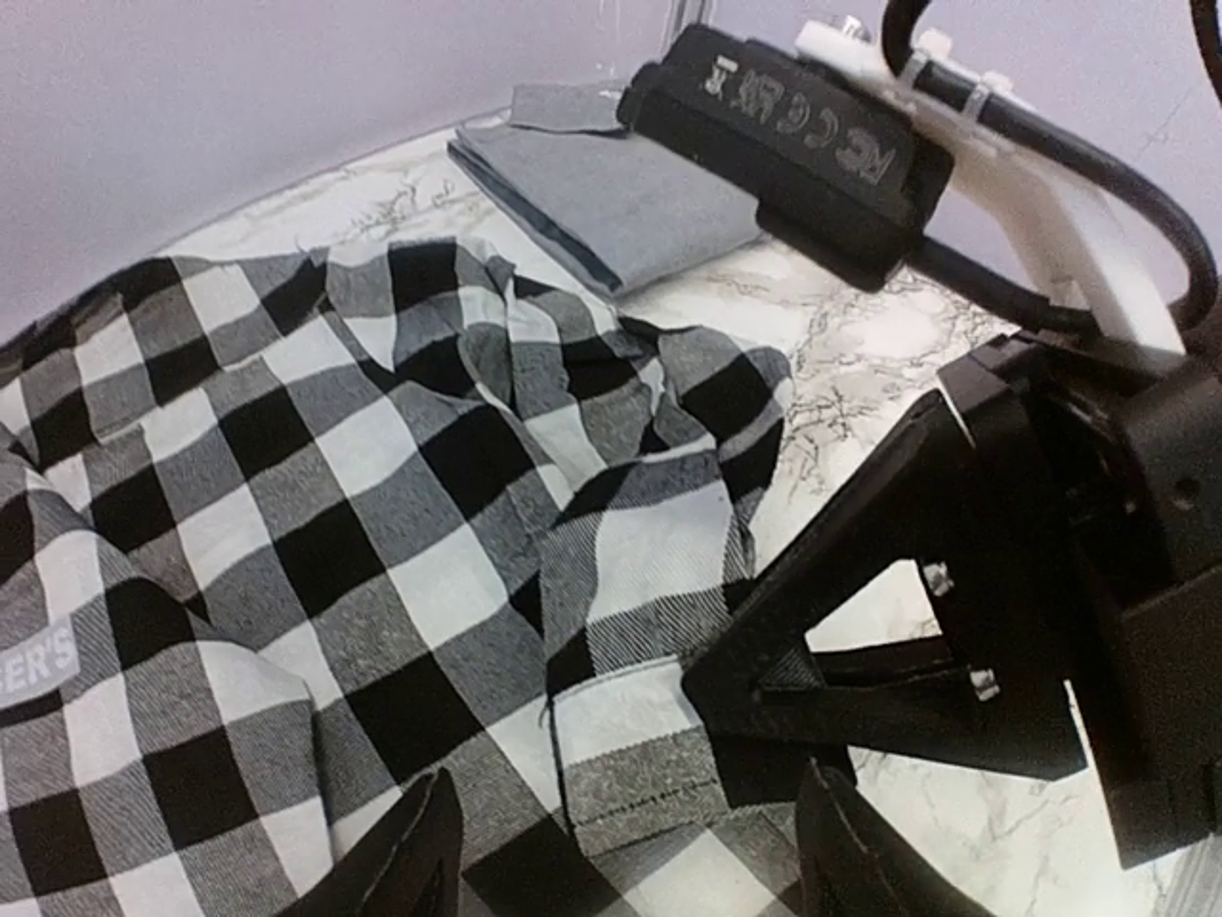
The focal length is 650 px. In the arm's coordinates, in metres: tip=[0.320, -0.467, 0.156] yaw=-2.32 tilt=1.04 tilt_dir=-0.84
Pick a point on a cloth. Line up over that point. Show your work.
Cloth: pixel (608, 201)
Spot straight below the gripper: (597, 825)
Offset right in the picture ≈ 0.007 m
Offset up in the picture ≈ 0.340 m
Picture right, in the arm's axes = (cos(yaw), sin(yaw)) = (cos(-2.32), sin(-2.32)) = (-0.681, -0.732)
Picture up, in the arm's axes = (-sin(yaw), cos(yaw)) = (0.732, -0.681)
Move = offset right * picture right + offset up * picture up = 0.007 * (-0.681, -0.732) + 0.340 * (0.732, -0.681) = (0.244, -0.237) m
Target = tip + move = (0.320, -0.467) + (0.244, -0.237) = (0.564, -0.704) m
Length of the move = sqrt(0.244^2 + (-0.237)^2) = 0.340 m
Lined up to begin with (within 0.02 m)? 0.340 >= 0.02, so no
